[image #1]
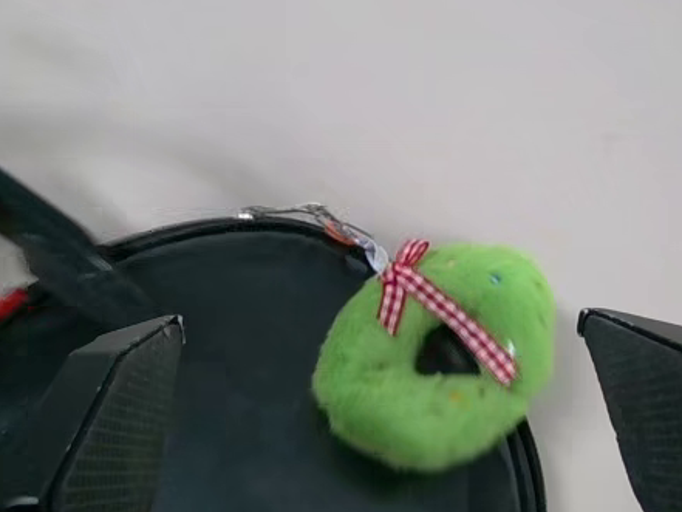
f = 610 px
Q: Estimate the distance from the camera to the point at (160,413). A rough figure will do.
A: 9 cm
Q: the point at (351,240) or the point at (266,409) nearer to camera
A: the point at (266,409)
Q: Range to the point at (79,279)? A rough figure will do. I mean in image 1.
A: 18 cm
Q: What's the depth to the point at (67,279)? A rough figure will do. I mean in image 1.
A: 18 cm
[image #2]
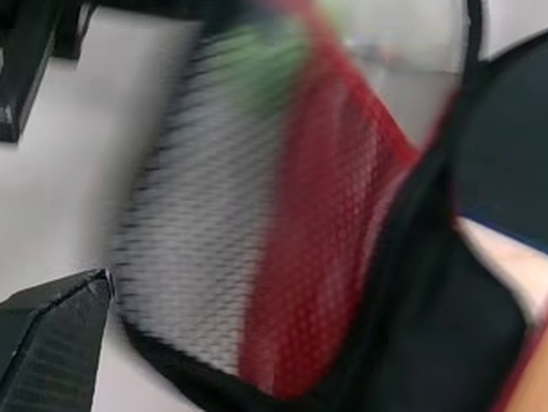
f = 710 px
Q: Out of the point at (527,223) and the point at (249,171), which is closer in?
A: the point at (249,171)
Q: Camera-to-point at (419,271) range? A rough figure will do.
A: 26 cm
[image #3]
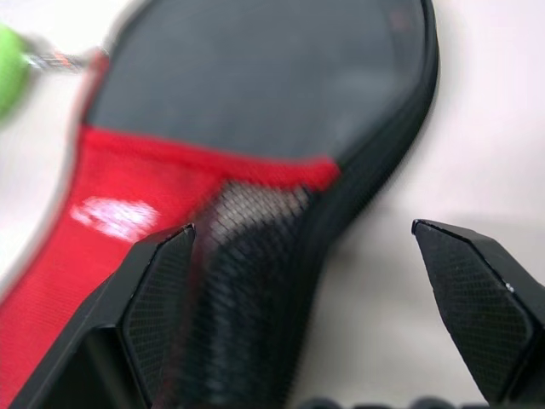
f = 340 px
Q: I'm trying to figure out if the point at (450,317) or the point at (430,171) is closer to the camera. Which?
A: the point at (450,317)
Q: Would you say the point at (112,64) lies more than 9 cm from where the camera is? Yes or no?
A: yes
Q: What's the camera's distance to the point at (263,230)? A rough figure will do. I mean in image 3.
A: 11 cm
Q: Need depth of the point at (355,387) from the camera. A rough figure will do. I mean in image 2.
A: 24 cm
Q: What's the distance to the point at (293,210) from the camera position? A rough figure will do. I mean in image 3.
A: 12 cm
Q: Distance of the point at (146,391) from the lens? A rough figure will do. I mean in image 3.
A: 7 cm
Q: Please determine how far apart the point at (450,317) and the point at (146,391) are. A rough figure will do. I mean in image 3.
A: 7 cm
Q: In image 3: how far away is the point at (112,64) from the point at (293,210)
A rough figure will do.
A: 16 cm
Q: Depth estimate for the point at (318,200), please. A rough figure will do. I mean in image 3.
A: 12 cm
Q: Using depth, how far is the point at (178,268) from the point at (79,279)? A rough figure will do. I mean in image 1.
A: 3 cm
